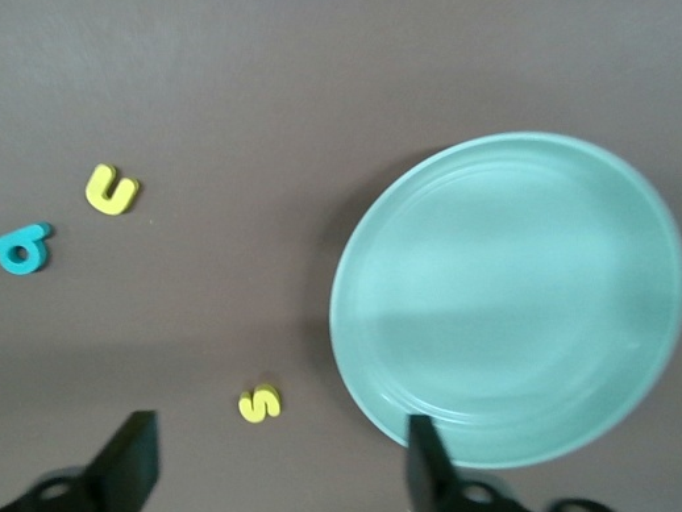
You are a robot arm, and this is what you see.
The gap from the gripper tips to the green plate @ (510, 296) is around 7.4 in.
